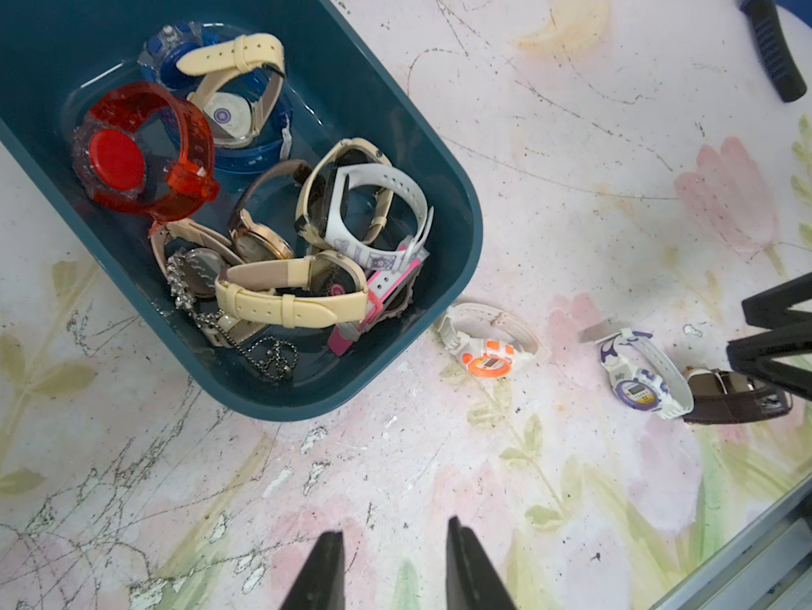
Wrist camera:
<question>Suppose the beige-strapped watch at pixel (240, 284) is moved to where the orange-and-white watch at pixel (492, 358) now sits. Which way does it go in the image, right or left?
a) right
b) left</question>
<answer>a)</answer>
<question>Coming at the beige-strapped watch at pixel (240, 284) from the side opposite the gripper: is that from the right or left in the image?
a) left
b) right</question>
<answer>a)</answer>
<question>Which side of the orange-and-white watch at pixel (492, 358) is its far side from the gripper, left or right, as the camera sees it?
a) right
b) left</question>
<answer>a)</answer>
